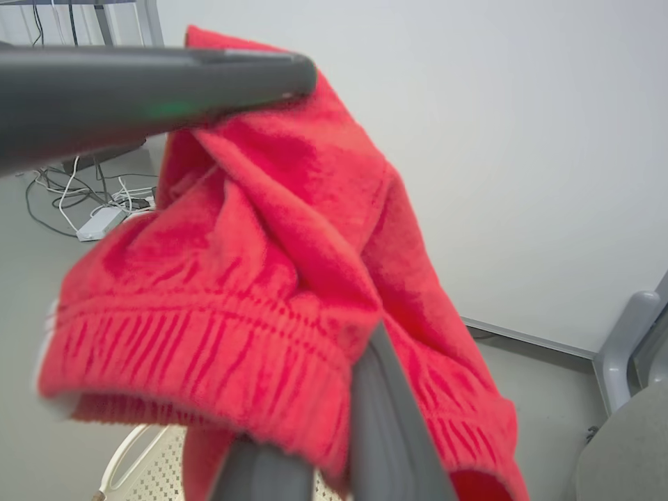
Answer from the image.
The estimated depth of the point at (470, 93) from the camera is 0.505 meters.
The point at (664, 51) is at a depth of 0.392 meters.
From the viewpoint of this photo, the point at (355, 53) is 0.540 meters away.
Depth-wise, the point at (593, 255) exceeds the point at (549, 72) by 0.098 meters.
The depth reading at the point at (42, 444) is 0.561 meters.
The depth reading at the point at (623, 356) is 0.609 meters.
